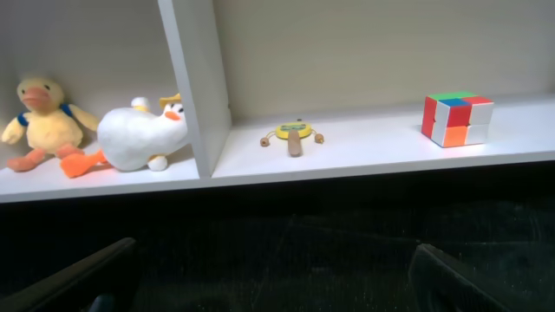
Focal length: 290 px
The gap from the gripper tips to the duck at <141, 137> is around 0.27 meters.
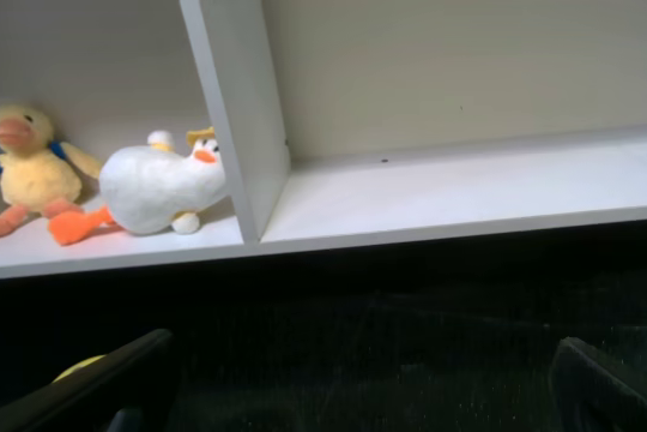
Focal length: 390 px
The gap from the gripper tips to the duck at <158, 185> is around 0.28 meters.
